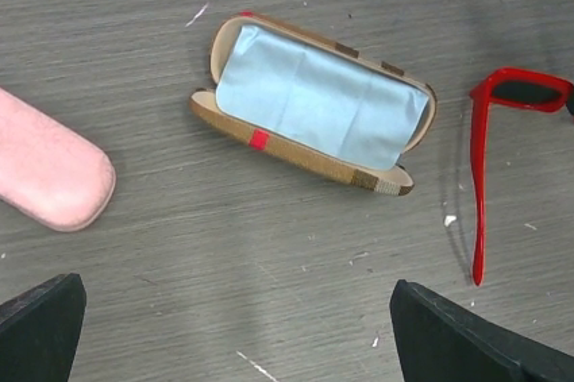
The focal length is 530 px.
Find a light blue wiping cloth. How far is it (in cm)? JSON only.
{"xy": [299, 91], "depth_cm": 36.5}
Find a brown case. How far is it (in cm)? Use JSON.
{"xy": [395, 181], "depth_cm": 33.7}
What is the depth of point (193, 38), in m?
0.39
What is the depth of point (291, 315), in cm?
36.7
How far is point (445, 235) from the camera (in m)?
0.39
